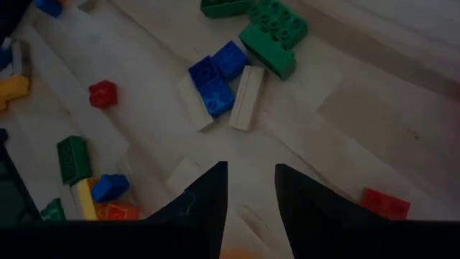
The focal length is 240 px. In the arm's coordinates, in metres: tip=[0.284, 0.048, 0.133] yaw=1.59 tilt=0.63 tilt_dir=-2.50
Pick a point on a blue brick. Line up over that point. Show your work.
Blue brick: at (231, 60)
Going straight down, the gripper lands at: (297, 166)
Gap right in the picture ~ -0.067 m
Gap up in the picture ~ 0.117 m
Picture right, in the arm's axes = (cos(yaw), sin(yaw)) = (cos(1.59), sin(1.59)) = (-0.019, 1.000)
Picture up, in the arm's axes = (-sin(yaw), cos(yaw)) = (-1.000, -0.019)
Move = gap right * picture right + gap up * picture up = -0.067 * (-0.019, 1.000) + 0.117 * (-1.000, -0.019) = (-0.116, -0.069) m
New position = tip + move = (0.284, 0.048) + (-0.116, -0.069) = (0.168, -0.021) m
Distance to move = sqrt((-0.116)**2 + (-0.069)**2) = 0.135 m
Lined up before moving (within 0.02 m)? 0.135 >= 0.02, so no
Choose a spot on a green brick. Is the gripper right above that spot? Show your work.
Green brick: at (74, 160)
Going straight down, the gripper lands at: (297, 166)
Gap right in the picture ~ -0.301 m
Gap up in the picture ~ 0.005 m
Picture right, in the arm's axes = (cos(yaw), sin(yaw)) = (cos(1.59), sin(1.59)) = (-0.019, 1.000)
Picture up, in the arm's axes = (-sin(yaw), cos(yaw)) = (-1.000, -0.019)
Move = gap right * picture right + gap up * picture up = -0.301 * (-0.019, 1.000) + 0.005 * (-1.000, -0.019) = (0.001, -0.301) m
New position = tip + move = (0.284, 0.048) + (0.001, -0.301) = (0.285, -0.253) m
Distance to move = sqrt(0.001**2 + (-0.301)**2) = 0.301 m
Lined up (within 0.02 m)? 0.301 >= 0.02, so no
